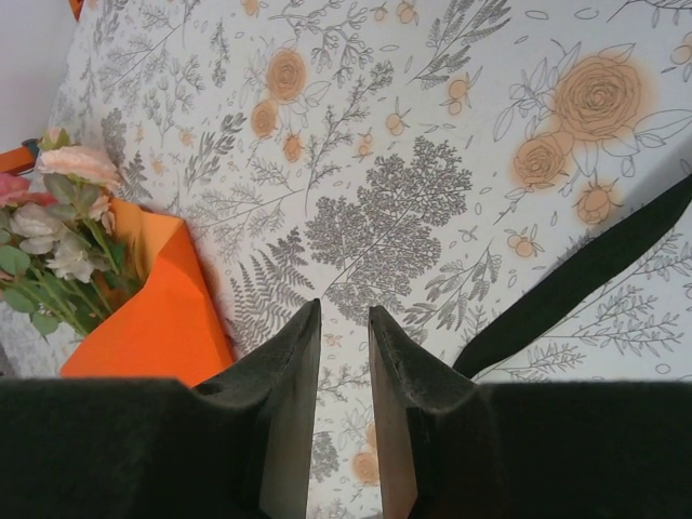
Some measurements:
**Question:** What direction, left or right, puts the gripper in line with the narrow black woven ribbon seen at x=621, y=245?
**Answer:** Right

**Question:** remaining gripper advance to the narrow black woven ribbon? Answer in metres.
**Answer:** ~0.073m

